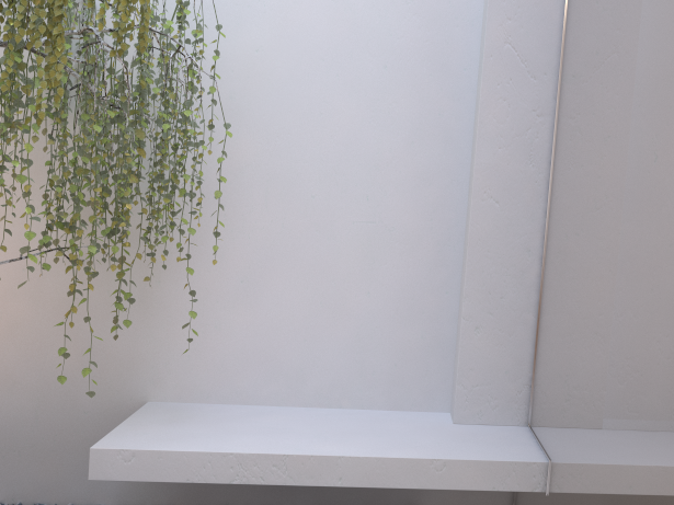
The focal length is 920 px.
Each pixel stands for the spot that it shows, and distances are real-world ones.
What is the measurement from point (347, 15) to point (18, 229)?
145cm

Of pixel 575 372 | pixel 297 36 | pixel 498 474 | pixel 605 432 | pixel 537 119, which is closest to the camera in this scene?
pixel 605 432

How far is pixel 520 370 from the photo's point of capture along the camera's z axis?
3.45 metres

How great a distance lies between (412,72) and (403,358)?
112cm

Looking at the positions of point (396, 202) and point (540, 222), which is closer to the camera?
point (540, 222)

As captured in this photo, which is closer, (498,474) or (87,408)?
(498,474)

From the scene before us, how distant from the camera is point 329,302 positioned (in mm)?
3667

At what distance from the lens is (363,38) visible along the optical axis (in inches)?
142

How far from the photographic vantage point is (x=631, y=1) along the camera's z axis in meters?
2.33

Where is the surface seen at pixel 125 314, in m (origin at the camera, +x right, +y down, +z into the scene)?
(-0.78, 0.24, 3.72)

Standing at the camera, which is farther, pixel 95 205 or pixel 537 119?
pixel 537 119

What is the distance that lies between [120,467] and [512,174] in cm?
166

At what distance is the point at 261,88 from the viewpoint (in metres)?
3.64

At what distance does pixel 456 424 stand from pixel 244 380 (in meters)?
0.85

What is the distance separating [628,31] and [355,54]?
1.46 metres

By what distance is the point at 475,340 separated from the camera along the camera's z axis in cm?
345

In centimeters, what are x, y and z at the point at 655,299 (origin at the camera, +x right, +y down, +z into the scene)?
(68, 10, 189)

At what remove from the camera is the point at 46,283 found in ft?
12.2

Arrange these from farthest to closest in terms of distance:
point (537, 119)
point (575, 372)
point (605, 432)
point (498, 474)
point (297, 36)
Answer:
point (297, 36), point (537, 119), point (498, 474), point (575, 372), point (605, 432)

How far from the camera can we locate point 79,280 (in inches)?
139

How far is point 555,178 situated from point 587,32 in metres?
0.60

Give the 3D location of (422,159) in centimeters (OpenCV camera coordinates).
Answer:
(33, -36, 362)

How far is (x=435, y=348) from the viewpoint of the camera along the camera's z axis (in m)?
3.65
